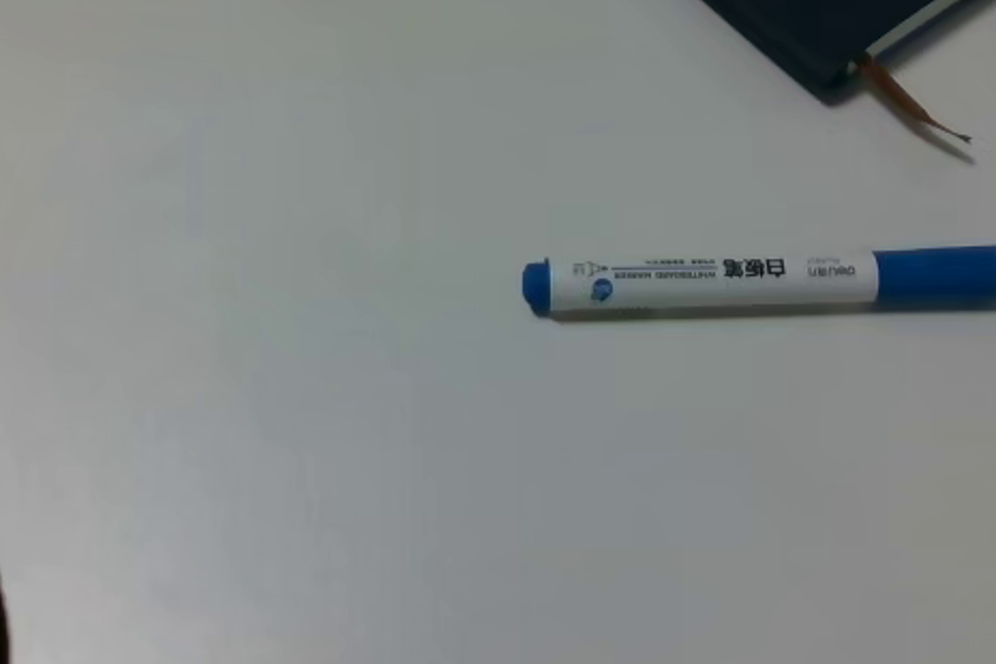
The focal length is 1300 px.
- Sideways, where's the pen at [913, 279] compared to the fingertips, in centimetres? Just the number. Positive means right.
= 12.3
- After going 58 centimetres forward, am I still short of the pen at [913, 279]?
= no
